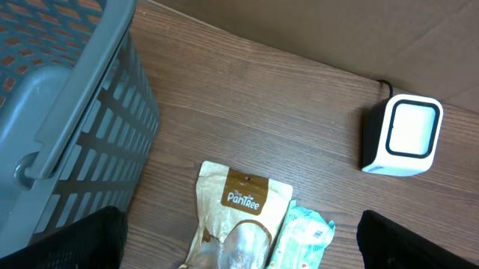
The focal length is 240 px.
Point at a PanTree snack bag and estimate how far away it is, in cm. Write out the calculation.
Location: (243, 199)
Opposite edges: (198, 215), (275, 235)
Apparent size = √((275 - 198)² + (235 - 215)²) = 80 px
Actual size ≈ 12.2 cm
Distance from the camera = focal length × actual size / apparent size = 240 × 12.2 / 80 = 36.6 cm
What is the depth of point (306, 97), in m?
0.445
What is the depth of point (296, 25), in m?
0.402
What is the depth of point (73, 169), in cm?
18.4
